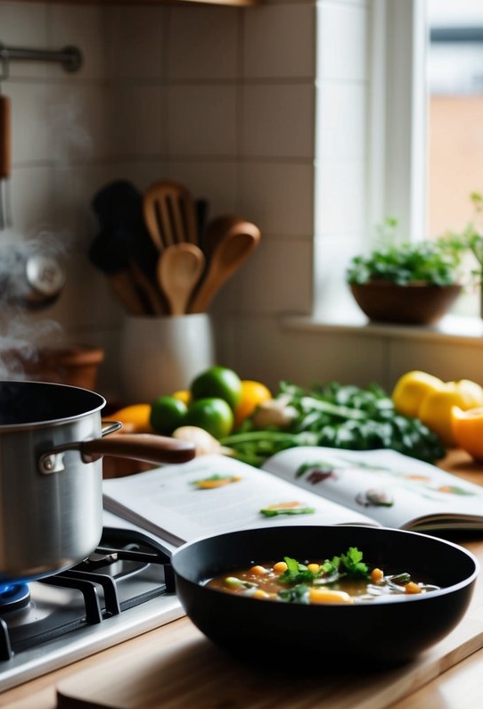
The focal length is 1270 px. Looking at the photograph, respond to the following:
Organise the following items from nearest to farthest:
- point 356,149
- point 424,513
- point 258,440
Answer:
1. point 424,513
2. point 258,440
3. point 356,149

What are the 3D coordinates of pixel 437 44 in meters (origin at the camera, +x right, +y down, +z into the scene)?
(0.34, -0.54, 2.20)

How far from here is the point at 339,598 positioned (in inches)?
39.8

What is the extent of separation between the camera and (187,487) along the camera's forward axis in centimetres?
150

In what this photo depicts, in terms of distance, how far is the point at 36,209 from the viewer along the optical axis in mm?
2016

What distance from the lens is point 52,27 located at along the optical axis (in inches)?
79.4

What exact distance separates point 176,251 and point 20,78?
14.4 inches

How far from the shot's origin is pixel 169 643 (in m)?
1.07

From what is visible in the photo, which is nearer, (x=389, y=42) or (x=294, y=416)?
(x=294, y=416)

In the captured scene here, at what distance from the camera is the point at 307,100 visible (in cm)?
206

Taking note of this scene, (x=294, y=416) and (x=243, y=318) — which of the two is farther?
(x=243, y=318)

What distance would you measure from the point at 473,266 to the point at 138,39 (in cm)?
71

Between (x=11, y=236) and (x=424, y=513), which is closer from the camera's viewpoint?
(x=424, y=513)

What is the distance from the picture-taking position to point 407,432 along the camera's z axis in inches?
70.7

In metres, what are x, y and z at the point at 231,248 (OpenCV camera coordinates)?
(-0.02, -0.17, 2.03)

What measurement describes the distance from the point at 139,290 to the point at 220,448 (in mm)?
397

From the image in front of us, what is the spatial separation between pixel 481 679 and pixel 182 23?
1.42 metres

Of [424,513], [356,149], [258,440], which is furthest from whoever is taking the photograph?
[356,149]

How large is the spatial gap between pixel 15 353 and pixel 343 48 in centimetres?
74

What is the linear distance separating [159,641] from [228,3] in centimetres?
116

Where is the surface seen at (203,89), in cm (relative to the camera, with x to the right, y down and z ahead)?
(-6, -45, 215)

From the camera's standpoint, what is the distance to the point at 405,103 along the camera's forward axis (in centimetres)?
220

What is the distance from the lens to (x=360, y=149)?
85.9 inches
